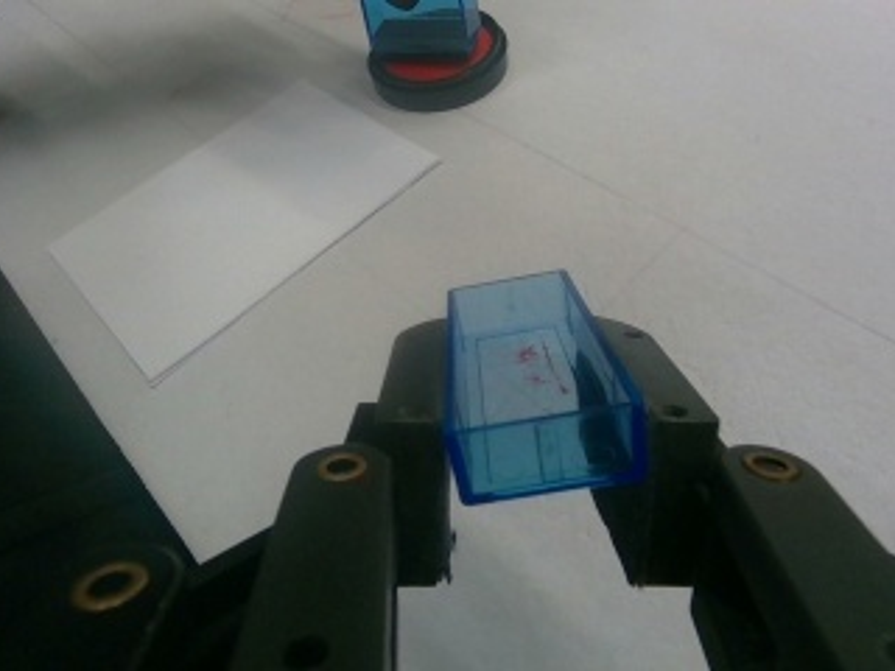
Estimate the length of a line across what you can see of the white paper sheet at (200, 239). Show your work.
Actual size ≈ 14.6 cm
Edges: (102, 316), (360, 114)
Apparent size = √((360 − 102)² + (316 − 114)²) = 328 px
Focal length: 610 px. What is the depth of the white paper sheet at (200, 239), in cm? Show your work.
Depth = focal length × actual size / apparent size = 610 × 14.6 / 328 = 27.2 cm
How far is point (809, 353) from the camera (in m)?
0.195
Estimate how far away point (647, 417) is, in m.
0.074
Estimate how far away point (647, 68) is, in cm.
28.6
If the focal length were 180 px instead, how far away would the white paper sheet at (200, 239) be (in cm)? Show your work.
Depth = focal length × actual size / apparent size = 180 × 14.6 / 328 = 8.0 cm
